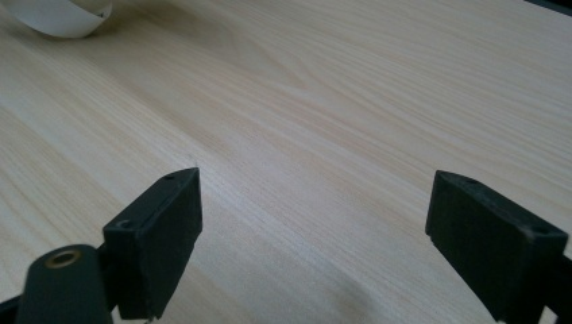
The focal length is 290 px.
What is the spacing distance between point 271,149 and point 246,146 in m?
0.014

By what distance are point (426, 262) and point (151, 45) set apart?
0.219 meters

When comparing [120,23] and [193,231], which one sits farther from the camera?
[120,23]

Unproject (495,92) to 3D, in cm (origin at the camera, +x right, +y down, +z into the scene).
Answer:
(16.3, -5.4, 22.4)

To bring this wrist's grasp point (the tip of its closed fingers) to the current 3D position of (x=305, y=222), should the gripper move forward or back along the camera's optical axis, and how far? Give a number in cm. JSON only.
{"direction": "forward", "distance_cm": 2.7}

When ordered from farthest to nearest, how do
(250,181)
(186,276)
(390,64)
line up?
1. (390,64)
2. (250,181)
3. (186,276)

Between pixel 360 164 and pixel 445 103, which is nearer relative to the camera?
pixel 360 164

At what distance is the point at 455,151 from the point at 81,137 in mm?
214

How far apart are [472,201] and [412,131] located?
0.118m

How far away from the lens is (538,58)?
0.267 metres

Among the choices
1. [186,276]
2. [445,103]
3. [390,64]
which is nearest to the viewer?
[186,276]

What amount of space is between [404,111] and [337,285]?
12.8 cm

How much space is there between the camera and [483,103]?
21.4 cm

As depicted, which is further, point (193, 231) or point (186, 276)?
point (186, 276)

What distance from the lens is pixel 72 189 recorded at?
134 mm

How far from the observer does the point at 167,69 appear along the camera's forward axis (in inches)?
7.62

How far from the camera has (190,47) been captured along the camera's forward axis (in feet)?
0.695

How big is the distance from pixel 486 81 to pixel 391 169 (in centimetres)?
14.0

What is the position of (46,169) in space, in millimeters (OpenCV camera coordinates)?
(-114, 3, 139)

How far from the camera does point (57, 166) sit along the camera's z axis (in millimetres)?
141

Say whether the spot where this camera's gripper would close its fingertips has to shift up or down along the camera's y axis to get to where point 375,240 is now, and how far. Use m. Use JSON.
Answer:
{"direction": "down", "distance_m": 0.028}

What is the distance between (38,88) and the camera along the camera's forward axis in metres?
0.170

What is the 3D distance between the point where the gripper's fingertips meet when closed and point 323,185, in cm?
4.2

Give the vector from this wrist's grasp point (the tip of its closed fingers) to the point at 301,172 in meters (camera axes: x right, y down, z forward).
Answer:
(0.000, -0.003, 0.044)

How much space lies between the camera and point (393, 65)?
0.229 meters

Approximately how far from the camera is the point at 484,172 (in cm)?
17.2

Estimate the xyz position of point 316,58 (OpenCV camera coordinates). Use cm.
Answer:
(2.4, -7.9, 22.2)
